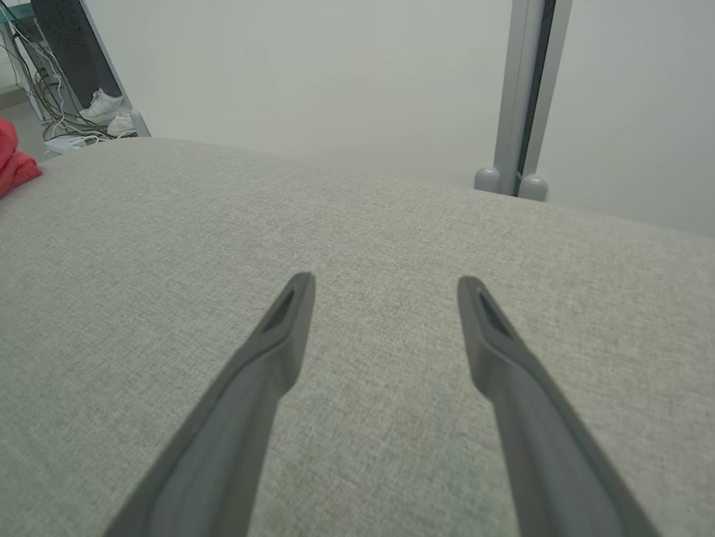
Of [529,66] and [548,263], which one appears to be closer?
[548,263]

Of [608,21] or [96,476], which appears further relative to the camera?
[608,21]

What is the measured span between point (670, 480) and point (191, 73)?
38.92 inches

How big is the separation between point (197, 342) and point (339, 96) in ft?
1.861

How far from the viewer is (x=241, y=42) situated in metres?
0.687

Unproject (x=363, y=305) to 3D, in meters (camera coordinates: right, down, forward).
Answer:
(0.003, 0.019, 0.188)

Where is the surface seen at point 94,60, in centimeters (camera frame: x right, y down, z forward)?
(-107.8, -85.4, 153.5)

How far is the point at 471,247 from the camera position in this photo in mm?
220

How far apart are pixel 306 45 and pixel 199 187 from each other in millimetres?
417

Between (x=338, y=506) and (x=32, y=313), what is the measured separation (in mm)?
208

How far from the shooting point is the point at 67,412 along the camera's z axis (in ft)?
0.532

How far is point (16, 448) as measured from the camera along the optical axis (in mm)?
153

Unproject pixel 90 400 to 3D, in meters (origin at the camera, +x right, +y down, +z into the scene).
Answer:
(-0.115, 0.057, 0.165)

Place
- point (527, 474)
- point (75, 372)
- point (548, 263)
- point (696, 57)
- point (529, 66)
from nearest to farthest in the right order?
point (527, 474)
point (75, 372)
point (548, 263)
point (696, 57)
point (529, 66)

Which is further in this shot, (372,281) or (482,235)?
(482,235)

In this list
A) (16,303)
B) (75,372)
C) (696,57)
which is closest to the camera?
(75,372)

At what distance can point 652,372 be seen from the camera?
0.139m

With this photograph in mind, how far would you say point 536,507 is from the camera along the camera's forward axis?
0.057 metres

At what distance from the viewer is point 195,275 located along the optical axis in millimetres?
223

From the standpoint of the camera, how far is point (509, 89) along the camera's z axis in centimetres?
47.3

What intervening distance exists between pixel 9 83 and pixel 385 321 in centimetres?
315.6

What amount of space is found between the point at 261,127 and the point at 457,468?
81.1cm

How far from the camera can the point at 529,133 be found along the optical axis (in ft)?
1.660
